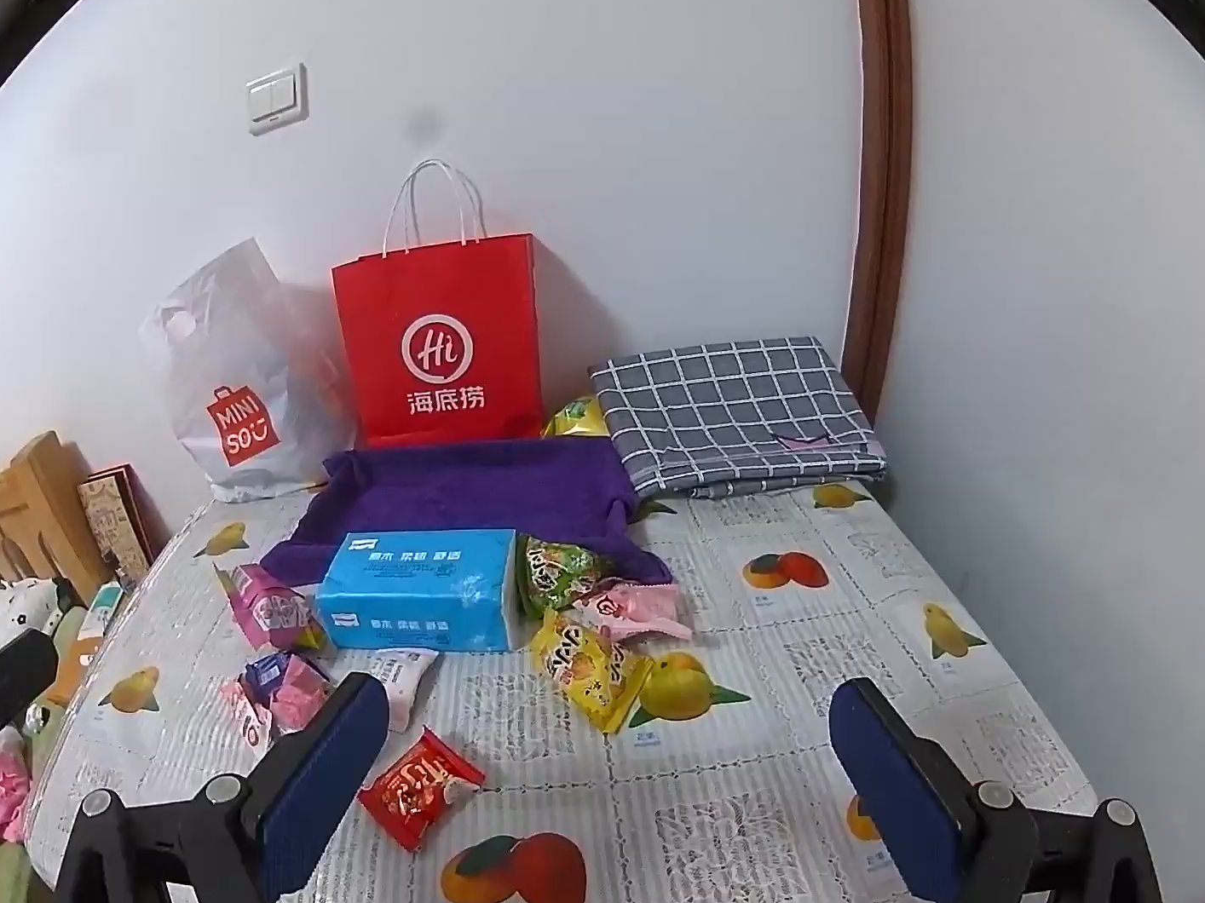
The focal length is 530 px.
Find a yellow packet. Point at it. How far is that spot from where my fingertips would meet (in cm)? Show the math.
Where the fingertips would meet: pixel (613, 673), depth ~ 12.9 cm
Yellow packet: pixel (601, 678), depth ~ 33.3 cm
Ahead = object depth - fingertip depth = 33.3 - 12.9 = 20.4 cm
Right of the fingertips ~ -0.7 cm
Down from the fingertips ~ 6.1 cm
Total distance = sqrt(ahead**2 + right**2 + down**2) = sqrt(20.4**2 + (-0.7)**2 + 6.1**2) = 21.3 cm
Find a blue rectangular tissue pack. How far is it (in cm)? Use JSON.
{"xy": [393, 589], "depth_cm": 36.1}
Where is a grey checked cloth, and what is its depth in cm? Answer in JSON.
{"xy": [719, 416], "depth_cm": 62.6}
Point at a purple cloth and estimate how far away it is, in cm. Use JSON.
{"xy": [554, 490], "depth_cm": 57.5}
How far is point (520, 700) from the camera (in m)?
0.352
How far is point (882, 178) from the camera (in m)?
0.519
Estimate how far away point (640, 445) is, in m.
0.570
